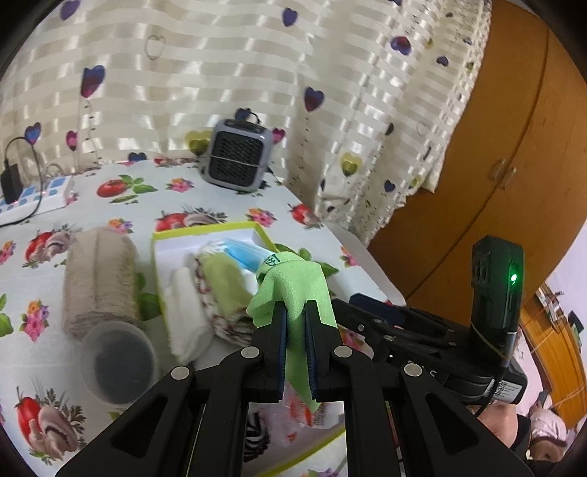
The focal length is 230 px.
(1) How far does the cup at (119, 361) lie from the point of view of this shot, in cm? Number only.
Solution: 11.3
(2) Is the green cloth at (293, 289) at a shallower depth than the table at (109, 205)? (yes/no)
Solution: Yes.
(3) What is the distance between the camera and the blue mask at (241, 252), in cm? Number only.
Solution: 26.5
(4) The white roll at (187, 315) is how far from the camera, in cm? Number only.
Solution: 16.4
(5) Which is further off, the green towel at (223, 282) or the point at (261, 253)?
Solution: point at (261, 253)
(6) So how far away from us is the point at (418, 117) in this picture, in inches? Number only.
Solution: 23.4
